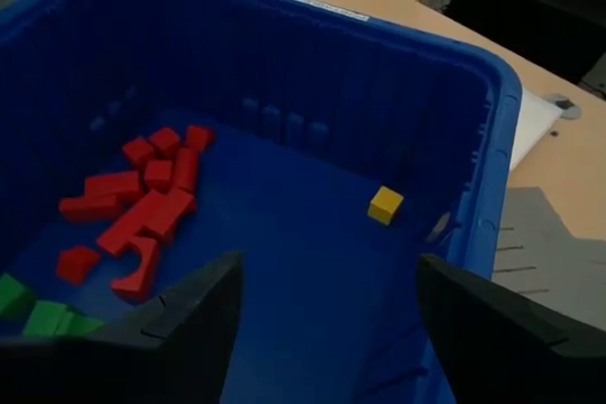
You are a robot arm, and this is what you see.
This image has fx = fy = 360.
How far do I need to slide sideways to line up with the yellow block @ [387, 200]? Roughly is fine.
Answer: right by 11cm
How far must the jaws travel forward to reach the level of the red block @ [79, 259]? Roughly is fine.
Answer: roughly 24cm
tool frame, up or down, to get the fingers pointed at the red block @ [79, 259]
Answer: down
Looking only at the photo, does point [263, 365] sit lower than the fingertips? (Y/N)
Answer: Y
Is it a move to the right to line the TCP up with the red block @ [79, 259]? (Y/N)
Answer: N
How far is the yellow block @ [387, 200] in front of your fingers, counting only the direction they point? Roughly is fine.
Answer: roughly 31cm
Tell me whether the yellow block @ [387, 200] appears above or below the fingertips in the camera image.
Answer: above
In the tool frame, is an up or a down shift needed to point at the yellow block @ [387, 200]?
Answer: down
